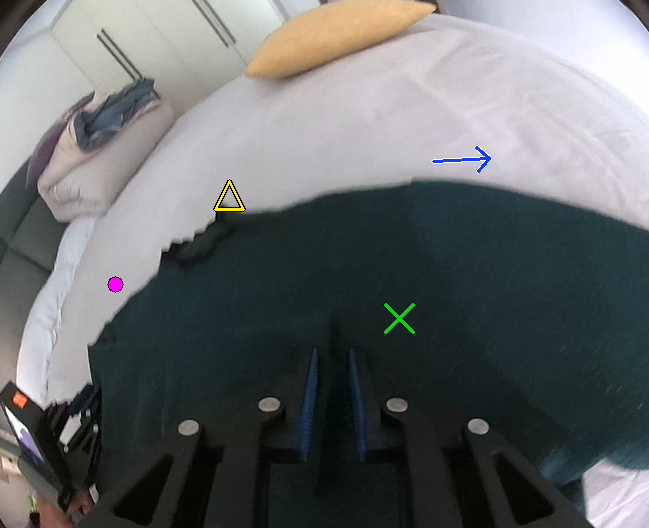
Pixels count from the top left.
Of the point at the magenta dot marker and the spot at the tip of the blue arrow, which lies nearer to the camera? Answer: the spot at the tip of the blue arrow
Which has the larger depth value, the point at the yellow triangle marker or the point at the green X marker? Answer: the point at the yellow triangle marker
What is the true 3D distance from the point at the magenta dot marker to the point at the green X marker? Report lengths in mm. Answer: 474 millimetres
